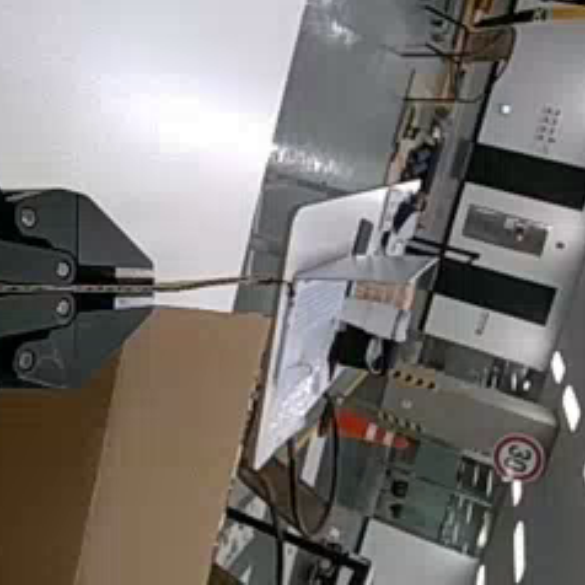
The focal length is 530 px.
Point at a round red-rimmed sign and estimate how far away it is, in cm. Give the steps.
Location: (519, 455)
Opposite edges: (495, 457), (544, 457)
Apparent span = 544 - 495 = 49 px
True span ≈ 43.3 cm
Depth = focal length × true span / apparent span = 530 × 43.3 / 49 = 468.3 cm
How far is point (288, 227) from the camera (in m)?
1.007
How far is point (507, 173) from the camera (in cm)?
1038.8
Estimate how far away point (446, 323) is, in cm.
1109.7
